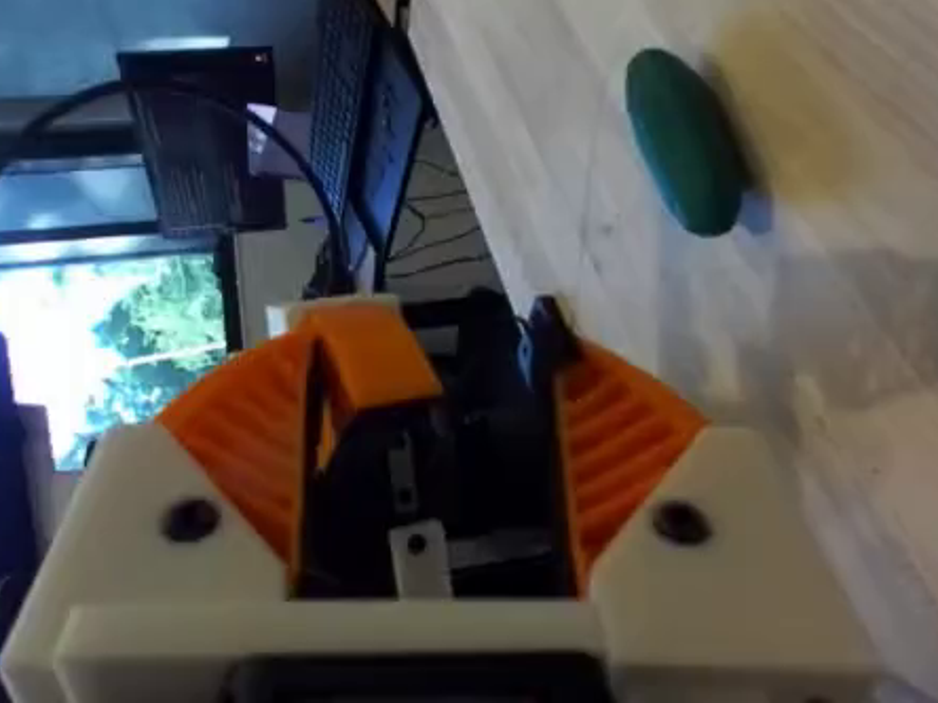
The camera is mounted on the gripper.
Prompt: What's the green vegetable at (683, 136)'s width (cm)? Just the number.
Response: 3.6

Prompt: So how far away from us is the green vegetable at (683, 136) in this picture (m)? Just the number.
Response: 0.295

